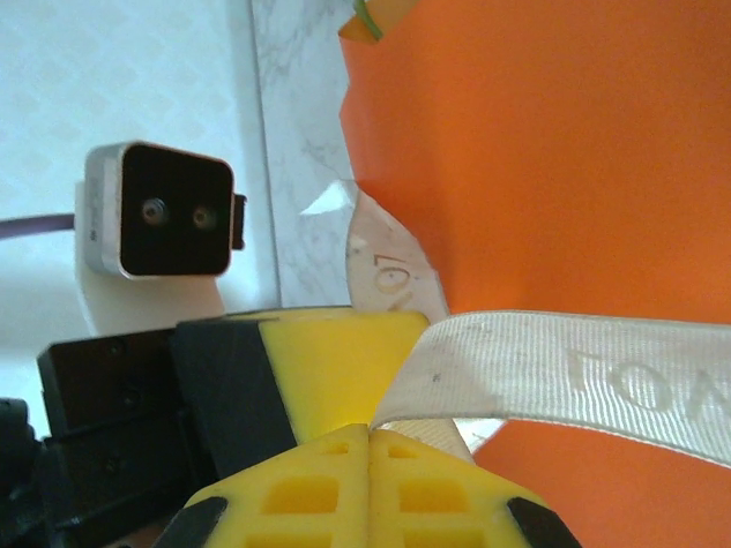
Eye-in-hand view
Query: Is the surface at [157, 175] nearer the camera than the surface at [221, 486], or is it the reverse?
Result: the surface at [221, 486]
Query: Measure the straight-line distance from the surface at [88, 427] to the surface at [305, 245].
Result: ~394 mm
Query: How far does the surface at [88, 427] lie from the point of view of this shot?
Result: ~115 mm
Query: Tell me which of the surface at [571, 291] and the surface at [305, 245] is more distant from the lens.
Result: the surface at [305, 245]
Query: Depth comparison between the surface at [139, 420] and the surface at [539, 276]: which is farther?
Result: the surface at [539, 276]
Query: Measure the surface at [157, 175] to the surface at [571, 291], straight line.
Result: ~147 mm
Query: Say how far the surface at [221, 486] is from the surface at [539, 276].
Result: ~141 mm
